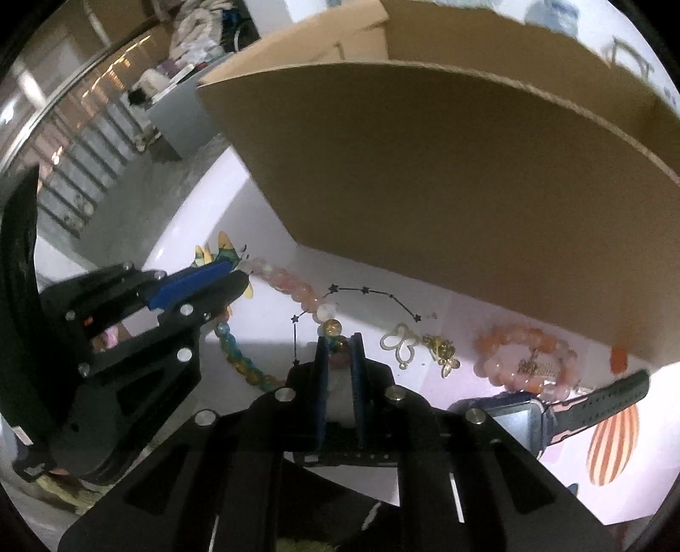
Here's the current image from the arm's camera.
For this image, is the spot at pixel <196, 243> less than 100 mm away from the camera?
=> no
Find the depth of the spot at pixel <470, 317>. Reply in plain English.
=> The spot at pixel <470, 317> has a depth from the camera of 116 mm.
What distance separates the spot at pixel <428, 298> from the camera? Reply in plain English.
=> The spot at pixel <428, 298> lies at roughly 125 mm from the camera.
